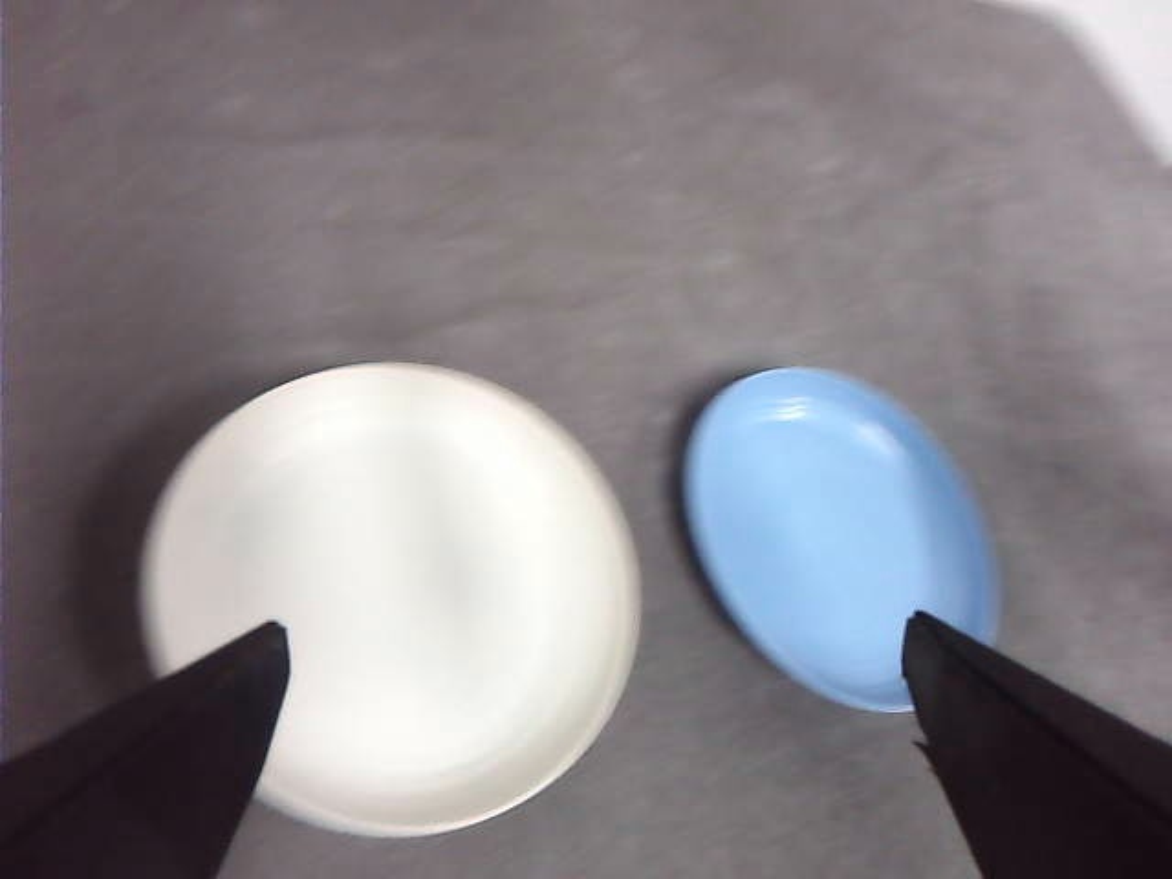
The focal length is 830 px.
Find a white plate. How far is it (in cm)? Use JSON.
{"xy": [400, 511], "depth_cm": 39.3}
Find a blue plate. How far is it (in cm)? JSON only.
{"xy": [835, 520], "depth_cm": 49.3}
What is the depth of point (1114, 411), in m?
0.680
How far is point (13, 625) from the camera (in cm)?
31.2
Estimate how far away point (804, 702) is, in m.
0.436
